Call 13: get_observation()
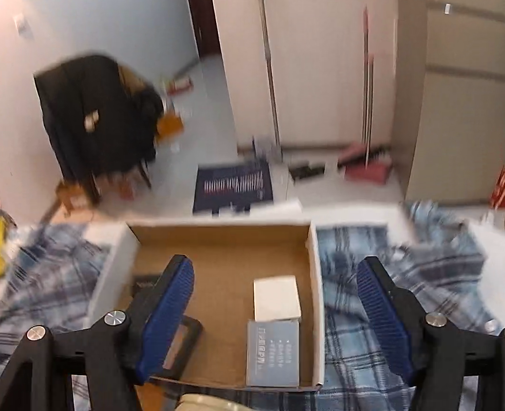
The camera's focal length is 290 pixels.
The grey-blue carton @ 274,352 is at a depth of 23.9 centimeters.
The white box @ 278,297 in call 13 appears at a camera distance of 28.6 centimeters.
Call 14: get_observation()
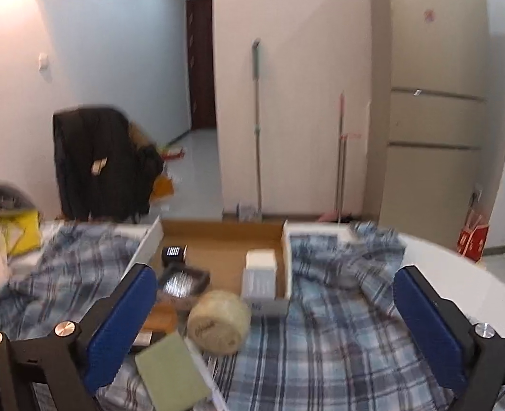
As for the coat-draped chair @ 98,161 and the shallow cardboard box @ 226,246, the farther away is the coat-draped chair.
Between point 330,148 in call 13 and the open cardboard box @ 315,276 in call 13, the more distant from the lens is point 330,148 in call 13.
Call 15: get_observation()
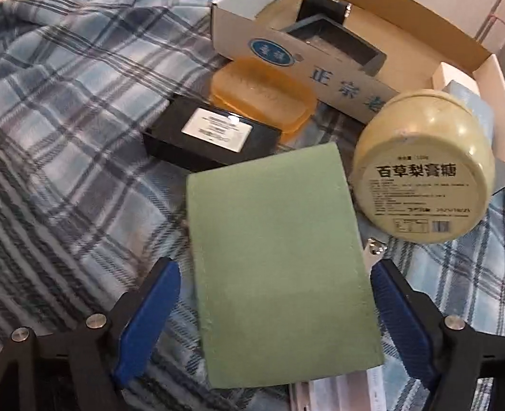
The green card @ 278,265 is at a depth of 11.0 centimeters.
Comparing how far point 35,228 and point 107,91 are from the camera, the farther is point 107,91.
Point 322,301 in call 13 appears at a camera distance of 25.5 centimeters.
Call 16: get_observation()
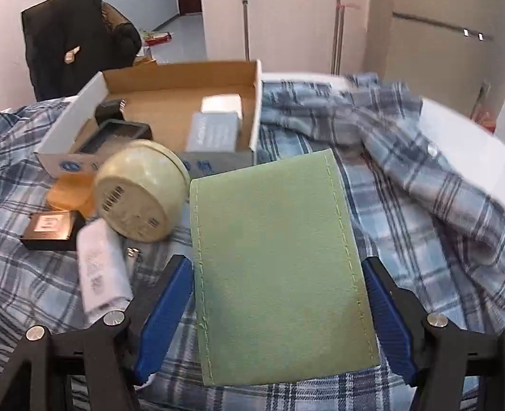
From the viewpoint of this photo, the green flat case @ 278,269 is 11.2 centimeters away.
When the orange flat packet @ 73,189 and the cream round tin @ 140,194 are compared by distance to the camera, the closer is the cream round tin.
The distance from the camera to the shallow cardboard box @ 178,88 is 37.8 centimeters.
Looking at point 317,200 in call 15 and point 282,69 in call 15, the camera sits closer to point 317,200 in call 15.
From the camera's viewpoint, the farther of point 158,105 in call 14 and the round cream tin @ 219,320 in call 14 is point 158,105 in call 14.
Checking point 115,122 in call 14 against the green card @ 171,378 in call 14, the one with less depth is the green card @ 171,378 in call 14.
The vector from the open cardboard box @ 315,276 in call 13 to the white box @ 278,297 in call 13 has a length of 4.3 centimeters.
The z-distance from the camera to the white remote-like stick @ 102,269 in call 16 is 18.8 centimeters.
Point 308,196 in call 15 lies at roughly 11.7 centimeters from the camera.
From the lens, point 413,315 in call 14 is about 8.5 centimeters away.
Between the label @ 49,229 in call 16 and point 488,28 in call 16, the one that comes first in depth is the label @ 49,229 in call 16.
